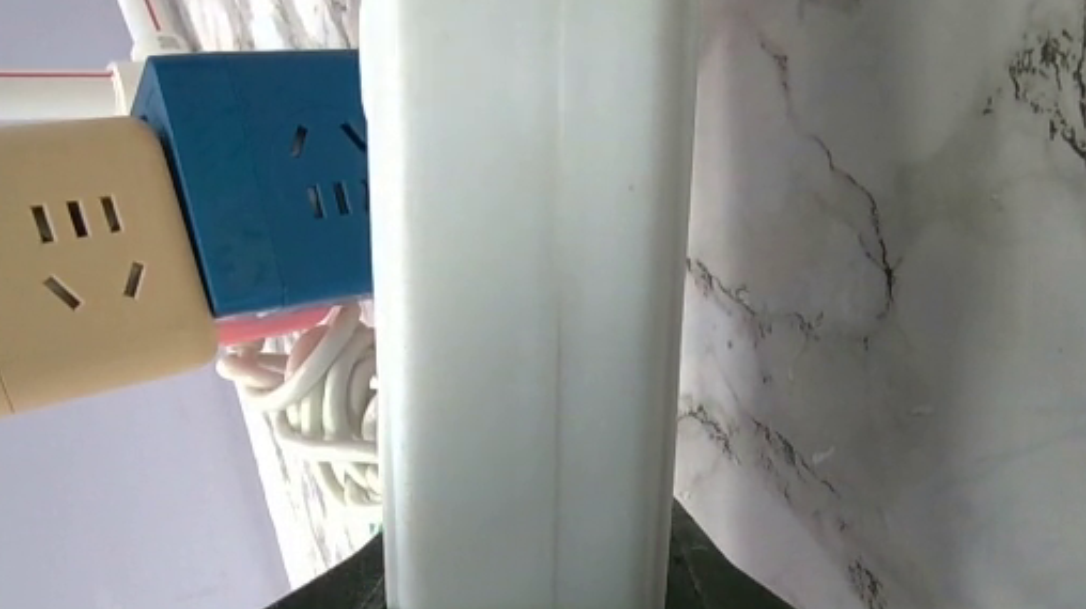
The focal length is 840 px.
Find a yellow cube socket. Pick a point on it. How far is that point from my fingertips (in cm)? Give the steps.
Where the fingertips would meet: at (553, 513), depth ≈ 14.9 cm
Yellow cube socket: at (50, 278), depth ≈ 16.6 cm
Ahead = object depth - fingertip depth = 16.6 - 14.9 = 1.7 cm
Right of the fingertips ≈ -10.2 cm
Down from the fingertips ≈ -4.5 cm
Straight-line distance = √(ahead² + right² + down²) = √(1.7² + (-10.2)² + (-4.5)²) = 11.3 cm
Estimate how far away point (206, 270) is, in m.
0.18
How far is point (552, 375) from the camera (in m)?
0.08
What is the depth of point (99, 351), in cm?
17.4
